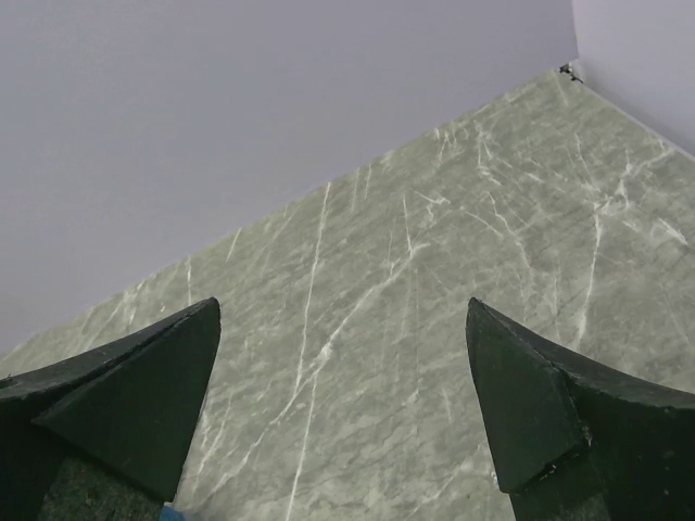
At what distance from the camera does pixel [28, 50] appear?
A: 44.2 centimeters
B: 27.8 centimeters
C: 70.1 centimeters
D: 17.5 centimeters

A: 44.2 centimeters

Judging by depth only, is pixel [364, 160] nearer to the viewer than pixel [642, 316]?
A: Yes
B: No

B: No

Please tell me whether pixel [97, 244] or pixel [413, 287] is farther from the camera.
A: pixel [413, 287]
B: pixel [97, 244]

B: pixel [97, 244]

Depth of pixel [436, 164] from the viewer?
A: 52.1 centimeters
B: 99.3 centimeters

A: 52.1 centimeters

